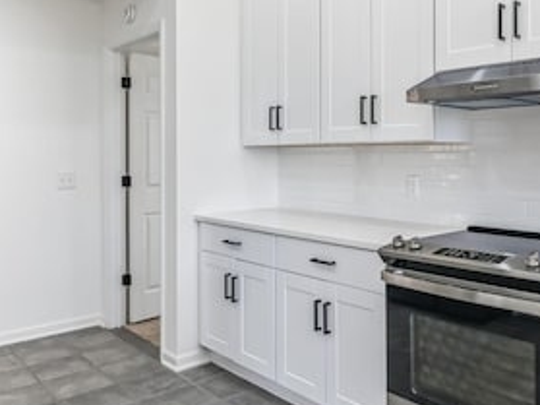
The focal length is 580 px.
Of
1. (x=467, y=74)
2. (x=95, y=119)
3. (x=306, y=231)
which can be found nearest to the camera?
(x=467, y=74)

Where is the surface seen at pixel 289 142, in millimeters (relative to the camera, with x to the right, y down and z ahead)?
(123, -349, 3338)

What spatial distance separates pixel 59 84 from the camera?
4310 mm

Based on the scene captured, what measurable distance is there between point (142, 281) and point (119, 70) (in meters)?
1.57

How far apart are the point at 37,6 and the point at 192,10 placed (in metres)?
1.32

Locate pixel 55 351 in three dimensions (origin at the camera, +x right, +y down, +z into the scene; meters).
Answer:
(-1.34, 0.94, 4.02)

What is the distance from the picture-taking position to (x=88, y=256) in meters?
4.51

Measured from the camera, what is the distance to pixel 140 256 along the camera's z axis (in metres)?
4.56

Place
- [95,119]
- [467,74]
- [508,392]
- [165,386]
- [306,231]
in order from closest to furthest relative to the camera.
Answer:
1. [508,392]
2. [467,74]
3. [306,231]
4. [165,386]
5. [95,119]

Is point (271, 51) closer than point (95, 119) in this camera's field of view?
Yes

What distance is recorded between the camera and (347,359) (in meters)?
2.58

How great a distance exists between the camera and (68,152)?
14.4 feet

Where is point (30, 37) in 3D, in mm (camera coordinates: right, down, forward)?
(-1603, -1132, 4175)

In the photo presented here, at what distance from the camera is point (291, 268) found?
2.85 meters

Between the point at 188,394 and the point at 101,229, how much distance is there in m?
1.72

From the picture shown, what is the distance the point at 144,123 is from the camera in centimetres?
450

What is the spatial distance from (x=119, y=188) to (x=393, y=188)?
218cm

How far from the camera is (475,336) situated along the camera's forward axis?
6.37ft

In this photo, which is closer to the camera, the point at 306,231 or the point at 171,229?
the point at 306,231

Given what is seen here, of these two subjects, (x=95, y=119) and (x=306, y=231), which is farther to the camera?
(x=95, y=119)

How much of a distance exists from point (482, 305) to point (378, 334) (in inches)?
24.7

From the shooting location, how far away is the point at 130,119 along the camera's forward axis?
14.6 ft

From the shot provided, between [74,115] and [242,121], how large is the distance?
1403mm
